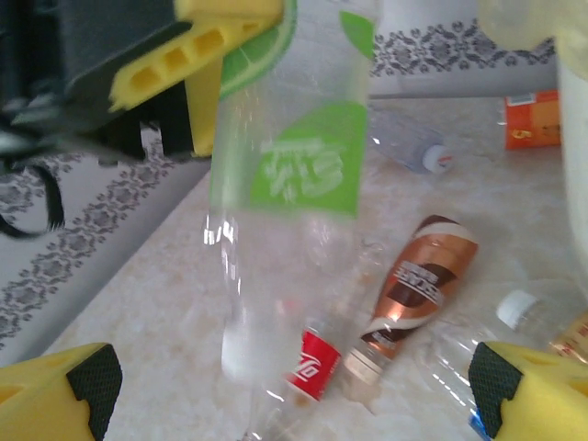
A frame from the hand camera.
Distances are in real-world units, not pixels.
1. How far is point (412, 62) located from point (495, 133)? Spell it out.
eighteen centimetres
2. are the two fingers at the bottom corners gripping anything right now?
No, those two fingers are spread apart and aren't gripping anything.
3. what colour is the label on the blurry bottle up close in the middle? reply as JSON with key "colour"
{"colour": "green"}
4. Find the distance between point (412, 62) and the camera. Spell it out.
fifty-five centimetres
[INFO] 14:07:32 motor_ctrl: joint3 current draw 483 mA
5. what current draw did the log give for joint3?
The log gave a joint3 current draw of 483 mA.
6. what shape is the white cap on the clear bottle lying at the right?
It's a short, round cylinder.
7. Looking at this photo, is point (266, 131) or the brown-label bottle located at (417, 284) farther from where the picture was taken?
the brown-label bottle located at (417, 284)
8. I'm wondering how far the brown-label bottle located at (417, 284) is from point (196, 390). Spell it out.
twenty-eight centimetres
